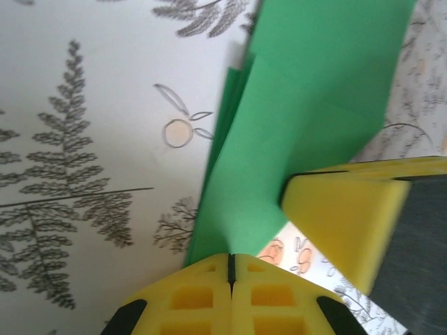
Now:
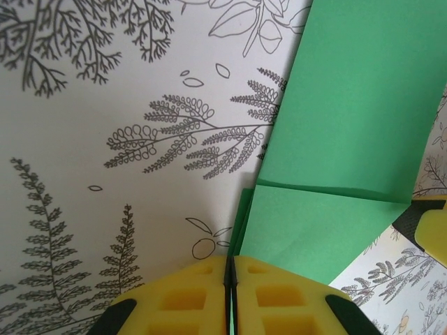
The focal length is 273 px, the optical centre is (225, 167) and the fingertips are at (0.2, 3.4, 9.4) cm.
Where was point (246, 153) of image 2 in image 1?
[230, 16]
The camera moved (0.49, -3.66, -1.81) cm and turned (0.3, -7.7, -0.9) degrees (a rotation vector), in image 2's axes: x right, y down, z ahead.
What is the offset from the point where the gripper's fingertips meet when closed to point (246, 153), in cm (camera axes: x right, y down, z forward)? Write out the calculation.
Same point in image 1: (230, 16)
Lens distortion: small
Without the rotation = (230, 16) rotated by (-0.3, 7.7, 0.9) degrees = (269, 16)
Disparity in y = 16 - 153 = -137 px
Pixels from centre = 16 - 167 = -151 px
Depth = (focal length * move down - pixels from centre * move ahead) / disparity = (273 * (-3.66) - (-151) * (-1.81)) / (-137) = (-999.18 - 273.31) / (-137) = -1272.49 / (-137) = 9.3 cm
Right of the camera = (x - centre x) * depth / focal length = (246 - 225) * 9.3 / 273 = 0.7 cm
Down from the camera = (y - centre y) * depth / focal length = (153 - 167) * 9.3 / 273 = -0.5 cm
Offset = (right, down, depth) - fingertips = (0.7, -0.5, 9.3) - (0.2, 3.4, 9.4) = (0.5, -3.9, -0.1) cm
Would closing now pinch that exact spot? no
